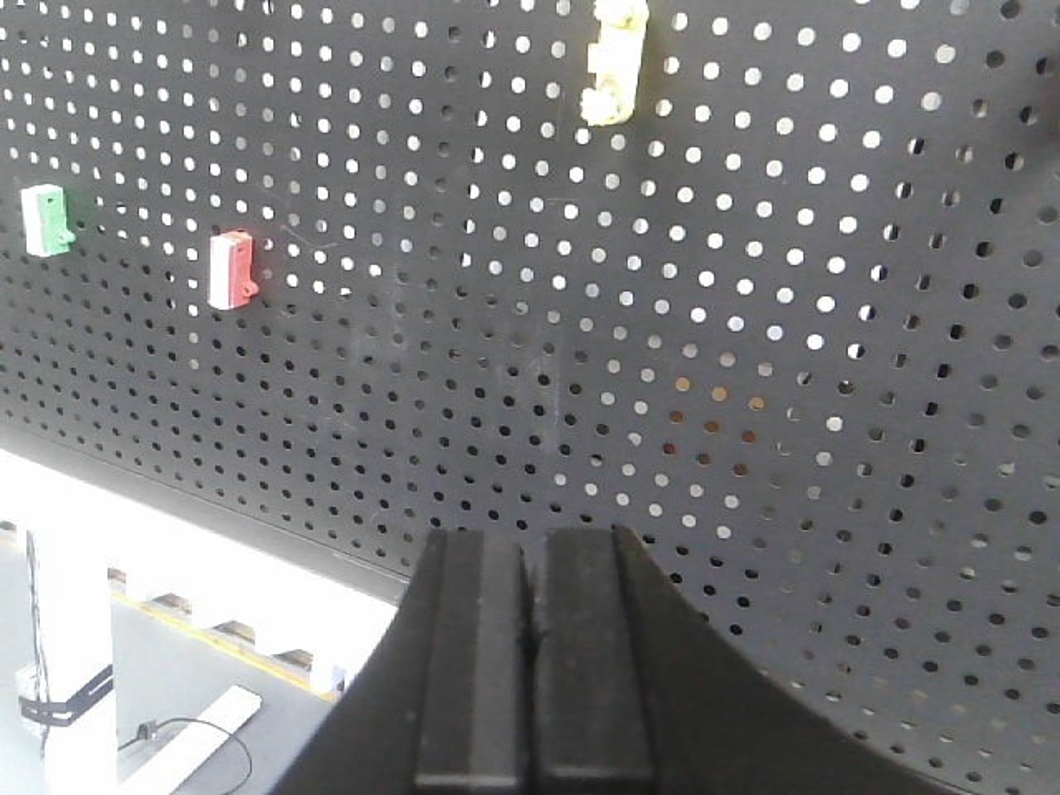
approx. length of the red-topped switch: 0.040 metres
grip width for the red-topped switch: 0.020 metres
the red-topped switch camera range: 0.410 metres
